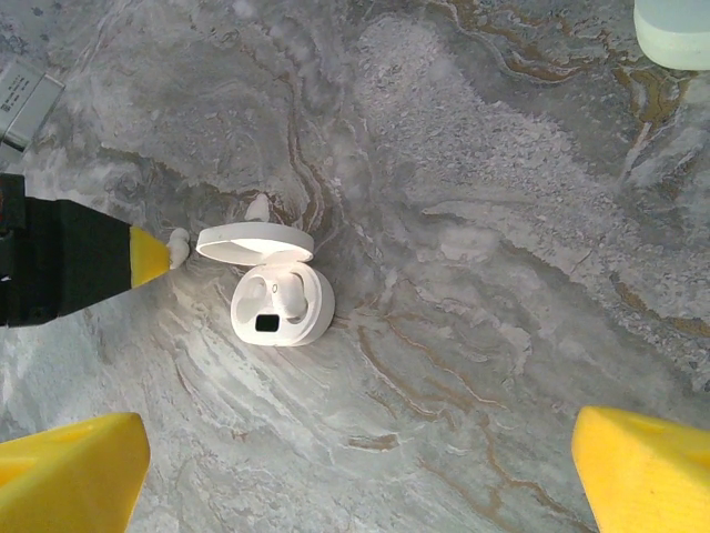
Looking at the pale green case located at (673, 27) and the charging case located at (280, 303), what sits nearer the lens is the pale green case.
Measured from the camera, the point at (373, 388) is 189mm away.
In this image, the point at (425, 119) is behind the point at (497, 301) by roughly 41mm.
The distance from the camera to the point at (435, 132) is 205mm.
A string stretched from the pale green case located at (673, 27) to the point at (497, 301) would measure 106mm.
